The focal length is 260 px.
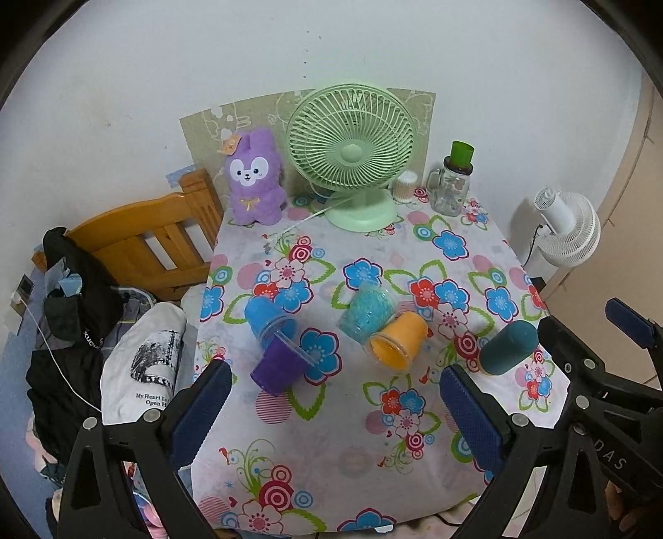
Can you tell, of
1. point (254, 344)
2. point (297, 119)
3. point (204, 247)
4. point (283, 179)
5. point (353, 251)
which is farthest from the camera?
point (204, 247)

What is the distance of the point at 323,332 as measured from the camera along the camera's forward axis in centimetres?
42.3

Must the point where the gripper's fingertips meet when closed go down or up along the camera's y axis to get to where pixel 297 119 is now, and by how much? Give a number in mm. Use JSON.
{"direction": "up", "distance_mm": 299}

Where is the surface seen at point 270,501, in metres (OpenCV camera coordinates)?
(-0.091, 0.306, 0.262)

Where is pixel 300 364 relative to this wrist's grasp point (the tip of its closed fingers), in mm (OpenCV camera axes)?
(-46, 69, 207)

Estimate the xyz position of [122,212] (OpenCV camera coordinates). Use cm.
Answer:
(-60.6, -22.0, 51.7)

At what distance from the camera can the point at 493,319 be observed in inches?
16.34

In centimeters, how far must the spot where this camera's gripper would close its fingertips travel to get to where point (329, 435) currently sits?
26.4

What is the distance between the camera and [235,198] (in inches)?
20.88

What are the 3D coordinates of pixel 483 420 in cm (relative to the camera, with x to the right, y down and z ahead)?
(5.1, 4.5, 6.8)

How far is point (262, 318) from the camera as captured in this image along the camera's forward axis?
1.209 feet

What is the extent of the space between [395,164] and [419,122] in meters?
0.258

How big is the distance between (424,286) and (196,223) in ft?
2.080

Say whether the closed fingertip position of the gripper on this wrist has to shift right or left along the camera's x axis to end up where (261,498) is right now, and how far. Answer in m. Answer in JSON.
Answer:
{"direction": "left", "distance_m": 0.104}

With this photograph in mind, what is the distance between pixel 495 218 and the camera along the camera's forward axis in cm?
79.4

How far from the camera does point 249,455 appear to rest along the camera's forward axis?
305 millimetres

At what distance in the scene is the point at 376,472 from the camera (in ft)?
0.946

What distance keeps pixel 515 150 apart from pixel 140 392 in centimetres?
120.5

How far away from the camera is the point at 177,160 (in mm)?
493

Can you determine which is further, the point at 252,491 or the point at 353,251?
the point at 353,251

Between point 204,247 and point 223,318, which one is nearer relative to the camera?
point 223,318

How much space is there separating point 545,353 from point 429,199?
47.6 cm

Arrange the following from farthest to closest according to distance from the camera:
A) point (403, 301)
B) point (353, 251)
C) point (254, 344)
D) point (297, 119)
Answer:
point (353, 251) > point (403, 301) > point (254, 344) > point (297, 119)

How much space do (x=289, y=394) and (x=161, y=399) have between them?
317 millimetres

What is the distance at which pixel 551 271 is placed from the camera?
114.2 centimetres

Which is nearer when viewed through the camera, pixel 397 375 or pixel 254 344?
pixel 397 375

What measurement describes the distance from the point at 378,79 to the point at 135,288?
1.025 meters
